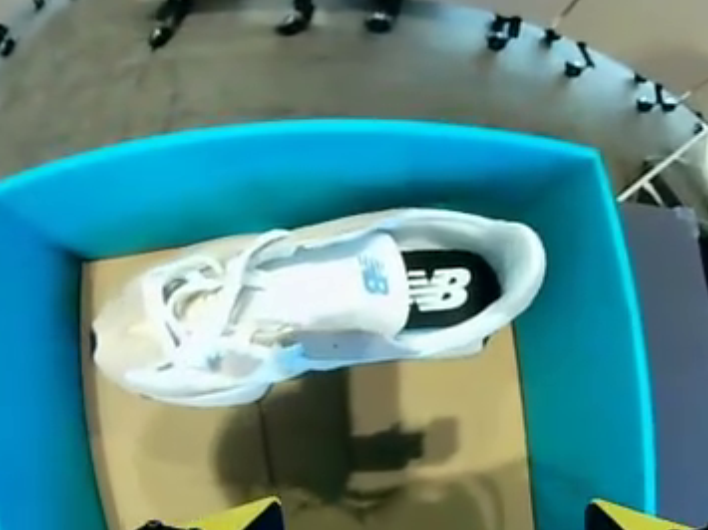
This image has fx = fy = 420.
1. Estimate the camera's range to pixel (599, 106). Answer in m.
1.550 metres
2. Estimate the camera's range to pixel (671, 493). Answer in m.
0.310 metres
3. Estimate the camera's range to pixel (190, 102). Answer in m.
1.238 metres
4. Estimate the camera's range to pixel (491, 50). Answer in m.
1.519 metres
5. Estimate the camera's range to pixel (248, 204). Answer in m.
0.267 metres
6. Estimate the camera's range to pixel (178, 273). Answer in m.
0.216 metres
